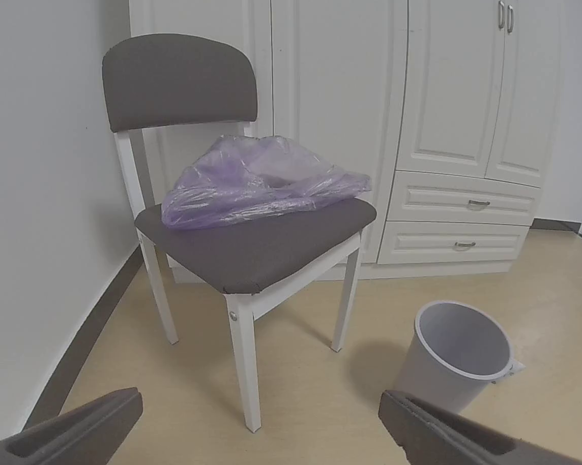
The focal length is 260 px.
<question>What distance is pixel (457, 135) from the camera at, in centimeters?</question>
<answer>82.3 centimeters.</answer>
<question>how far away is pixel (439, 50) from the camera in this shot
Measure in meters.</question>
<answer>0.694 meters.</answer>
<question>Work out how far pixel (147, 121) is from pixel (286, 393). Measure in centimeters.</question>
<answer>70.4 centimeters.</answer>
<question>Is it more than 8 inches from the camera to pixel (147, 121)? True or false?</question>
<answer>True.</answer>
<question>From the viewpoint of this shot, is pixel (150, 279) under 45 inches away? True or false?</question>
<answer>True.</answer>
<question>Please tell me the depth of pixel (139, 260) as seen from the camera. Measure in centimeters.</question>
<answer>106.7 centimeters.</answer>
